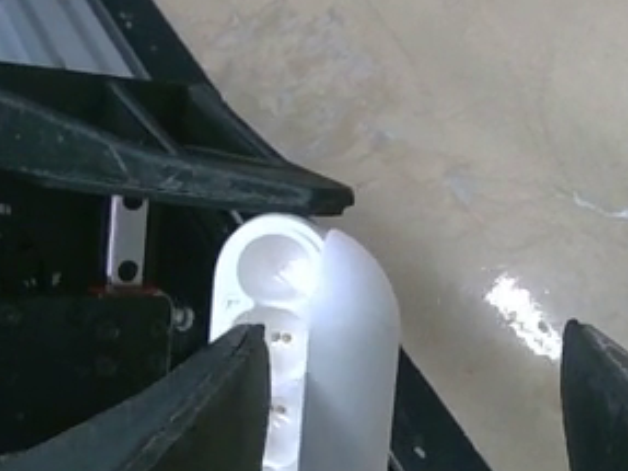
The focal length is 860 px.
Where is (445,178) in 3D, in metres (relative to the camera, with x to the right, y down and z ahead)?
(0.062, -0.027, 0.402)

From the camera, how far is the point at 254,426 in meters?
0.14

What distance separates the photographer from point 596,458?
0.12m

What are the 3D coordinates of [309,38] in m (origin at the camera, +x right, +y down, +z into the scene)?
(-0.002, -0.110, 0.484)

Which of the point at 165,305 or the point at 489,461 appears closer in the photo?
the point at 165,305

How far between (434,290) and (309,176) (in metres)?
0.22

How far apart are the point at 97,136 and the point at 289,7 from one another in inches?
13.46

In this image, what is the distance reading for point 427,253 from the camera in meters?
0.40

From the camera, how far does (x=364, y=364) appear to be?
16.6cm

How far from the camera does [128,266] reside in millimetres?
240

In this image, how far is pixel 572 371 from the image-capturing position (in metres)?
0.13

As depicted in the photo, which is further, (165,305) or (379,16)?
(379,16)

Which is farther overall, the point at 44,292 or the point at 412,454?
the point at 412,454

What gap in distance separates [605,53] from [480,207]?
0.09 metres

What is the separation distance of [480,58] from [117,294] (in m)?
0.24

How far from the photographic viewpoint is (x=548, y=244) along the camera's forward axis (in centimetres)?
35.9

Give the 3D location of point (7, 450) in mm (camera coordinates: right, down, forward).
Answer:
(-74, 53, 221)

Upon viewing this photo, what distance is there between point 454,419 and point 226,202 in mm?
225

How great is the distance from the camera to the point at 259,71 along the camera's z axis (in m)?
0.50

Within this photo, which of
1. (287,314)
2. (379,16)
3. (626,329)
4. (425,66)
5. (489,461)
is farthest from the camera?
(379,16)

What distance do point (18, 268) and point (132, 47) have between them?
1.294ft

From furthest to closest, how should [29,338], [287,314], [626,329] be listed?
1. [626,329]
2. [29,338]
3. [287,314]

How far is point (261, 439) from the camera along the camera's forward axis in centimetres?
14.2
